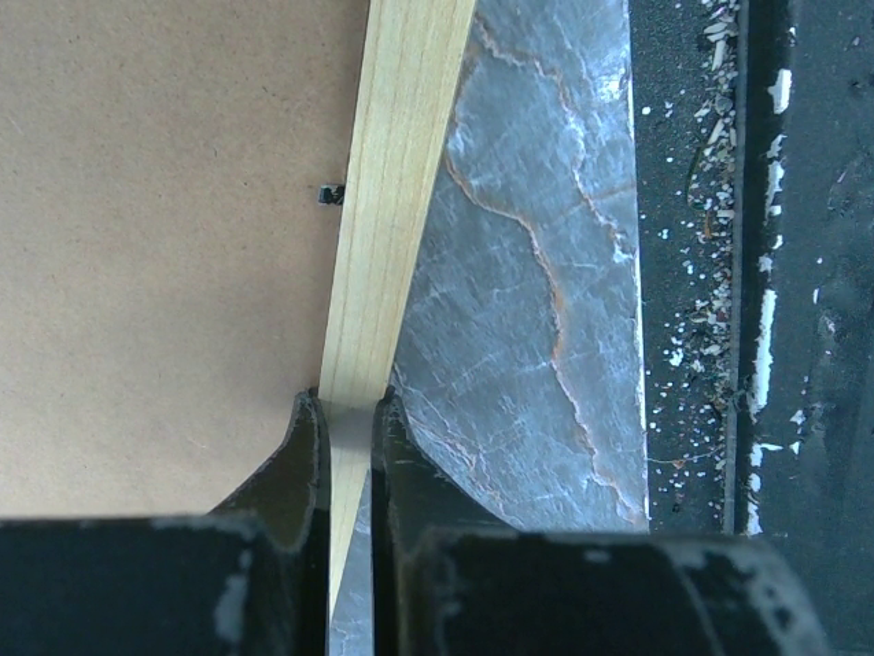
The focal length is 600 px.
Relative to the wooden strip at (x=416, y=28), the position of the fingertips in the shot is lower.
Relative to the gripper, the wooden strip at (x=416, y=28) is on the right.
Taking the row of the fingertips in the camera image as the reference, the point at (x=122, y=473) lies below it.
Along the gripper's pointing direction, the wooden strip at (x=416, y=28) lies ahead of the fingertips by 22 mm.
